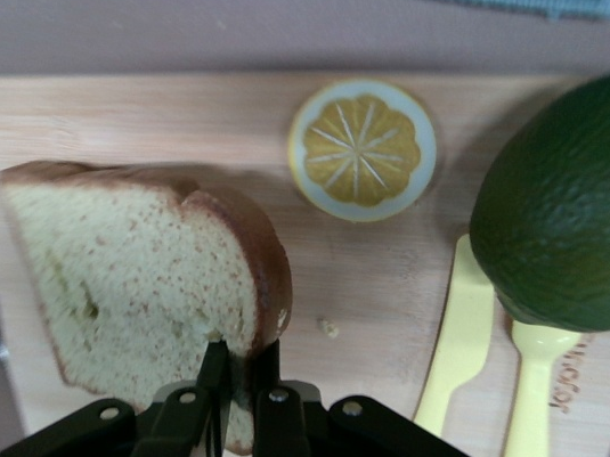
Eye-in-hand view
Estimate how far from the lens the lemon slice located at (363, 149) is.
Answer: 7.0 inches
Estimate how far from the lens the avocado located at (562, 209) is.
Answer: 4.7 inches
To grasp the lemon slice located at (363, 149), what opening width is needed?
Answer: 2.3 inches
